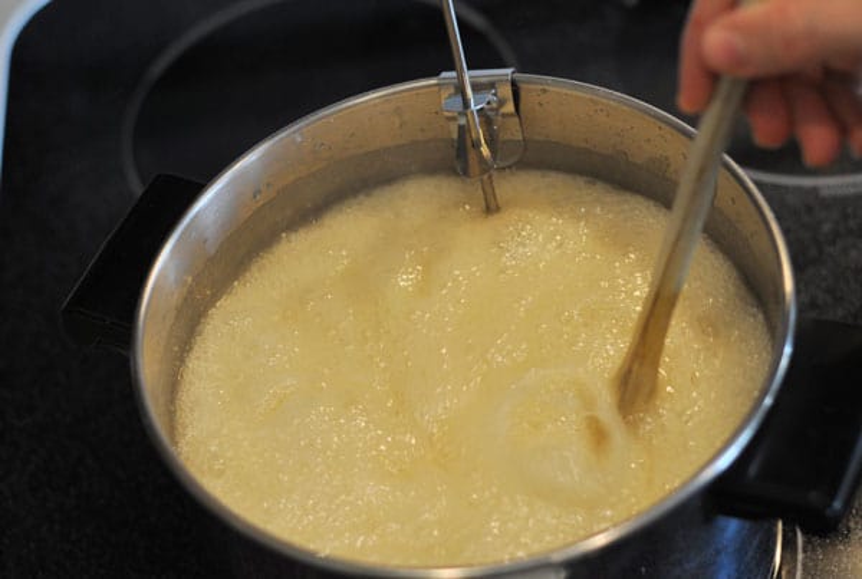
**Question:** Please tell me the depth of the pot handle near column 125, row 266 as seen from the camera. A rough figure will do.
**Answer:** That's 56 cm.

